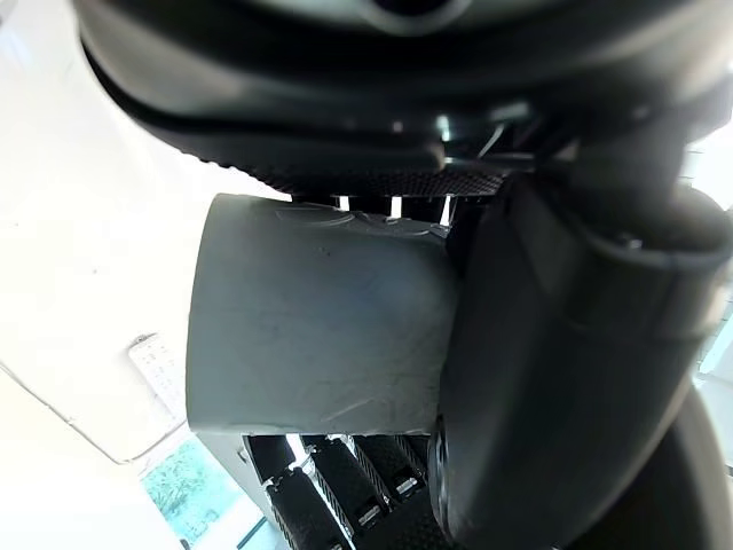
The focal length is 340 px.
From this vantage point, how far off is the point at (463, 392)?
The camera is 6.2 centimetres from the point at (463, 392).
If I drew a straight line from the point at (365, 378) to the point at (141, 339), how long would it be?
My estimate is 80.4 centimetres.
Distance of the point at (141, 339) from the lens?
70.4 centimetres from the camera.
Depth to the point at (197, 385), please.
About 7.4 centimetres.
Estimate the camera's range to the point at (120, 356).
About 68.1 centimetres from the camera.
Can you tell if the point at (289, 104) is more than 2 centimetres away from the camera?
Yes.
